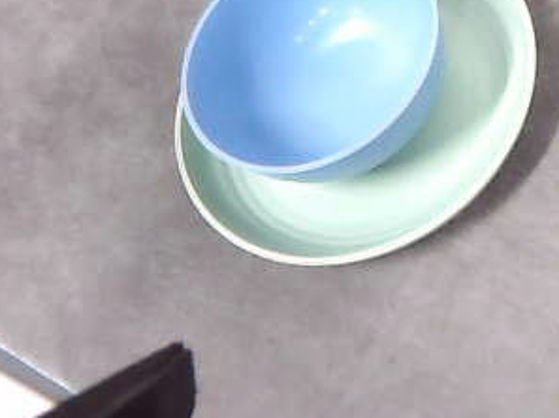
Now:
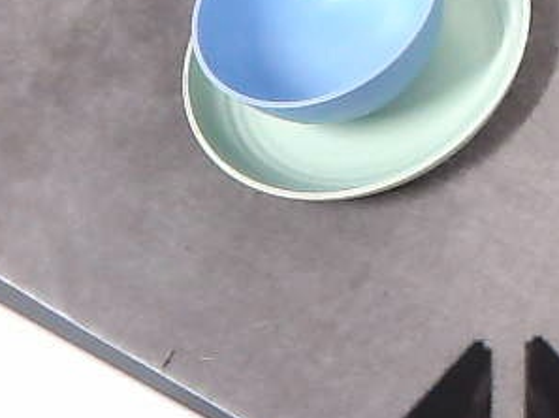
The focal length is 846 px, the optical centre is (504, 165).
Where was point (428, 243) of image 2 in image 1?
[435, 306]
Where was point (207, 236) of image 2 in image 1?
[207, 298]
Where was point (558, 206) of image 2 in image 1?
out of view
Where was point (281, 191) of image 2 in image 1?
[280, 255]
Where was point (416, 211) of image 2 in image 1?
[422, 271]
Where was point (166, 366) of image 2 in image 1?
out of view
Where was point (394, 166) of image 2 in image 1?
[397, 223]
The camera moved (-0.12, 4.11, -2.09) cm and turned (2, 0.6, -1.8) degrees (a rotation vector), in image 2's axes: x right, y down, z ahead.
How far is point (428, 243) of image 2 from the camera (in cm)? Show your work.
Same point in image 1: (435, 306)
Lens distortion: small
With the camera's turn undone = (435, 306) rotated by (-2, -0.6, 1.8) degrees = (421, 334)
Disparity in y = 334 - 243 = 91 px
Pixels from centre = 334 - 165 = 169 px
Depth = (focal length * move down - pixels from centre * move ahead) / disparity = (846 * 4.11 - 169 * (-2.09)) / 91 = (3477.06 - (-353.21)) / 91 = 3830.27 / 91 = 42.1 cm
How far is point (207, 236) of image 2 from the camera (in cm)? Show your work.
Same point in image 1: (207, 298)
Lens distortion: small
With the camera's turn undone = (207, 298) rotated by (-2, -0.6, 1.8) degrees = (191, 319)
Disparity in y = 319 - 236 = 83 px
Pixels from centre = 319 - 165 = 154 px
Depth = (focal length * move down - pixels from centre * move ahead) / disparity = (846 * 4.11 - 154 * (-2.09)) / 83 = (3477.06 - (-321.86)) / 83 = 3798.92 / 83 = 45.8 cm
